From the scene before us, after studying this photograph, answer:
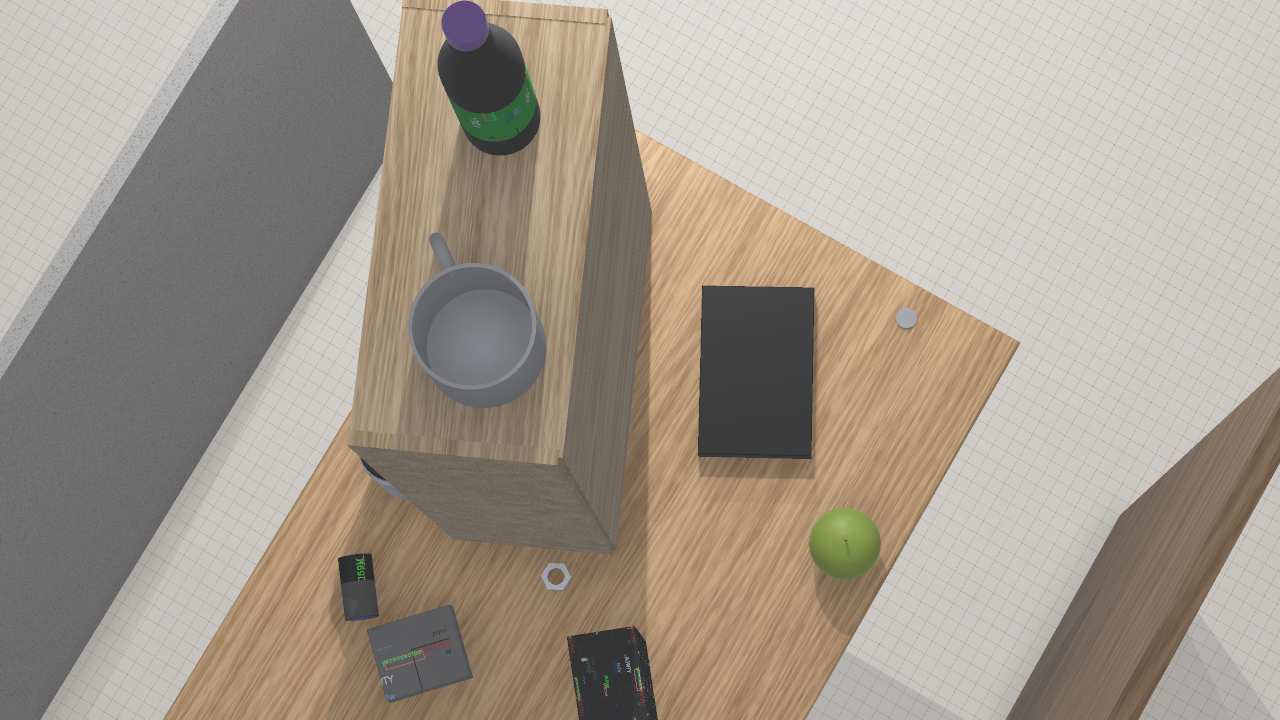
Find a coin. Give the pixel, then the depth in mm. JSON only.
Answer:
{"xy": [906, 317], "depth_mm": 2517}

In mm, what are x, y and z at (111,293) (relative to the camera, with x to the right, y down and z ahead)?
(-536, -67, 2596)

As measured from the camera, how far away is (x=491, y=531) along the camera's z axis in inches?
94.13

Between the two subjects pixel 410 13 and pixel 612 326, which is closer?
pixel 410 13

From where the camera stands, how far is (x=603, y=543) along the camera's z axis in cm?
239.2

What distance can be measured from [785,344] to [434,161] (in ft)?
2.165

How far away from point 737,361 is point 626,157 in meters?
0.370

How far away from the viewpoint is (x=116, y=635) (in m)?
3.164

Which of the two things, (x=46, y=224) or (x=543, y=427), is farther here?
(x=46, y=224)

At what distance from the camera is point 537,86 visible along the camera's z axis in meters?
1.931

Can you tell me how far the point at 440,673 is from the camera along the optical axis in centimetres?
245.1

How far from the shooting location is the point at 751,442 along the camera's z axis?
248.3 cm

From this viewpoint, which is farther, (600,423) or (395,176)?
(600,423)

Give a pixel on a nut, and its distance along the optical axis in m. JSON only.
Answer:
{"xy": [555, 567], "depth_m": 2.479}

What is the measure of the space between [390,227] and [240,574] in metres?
1.340

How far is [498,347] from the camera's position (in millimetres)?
1892

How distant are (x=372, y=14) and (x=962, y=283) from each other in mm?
830

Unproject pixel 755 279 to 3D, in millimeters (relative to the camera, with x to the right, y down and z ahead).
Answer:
(114, -80, 2534)

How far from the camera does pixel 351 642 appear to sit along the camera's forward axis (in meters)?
2.491
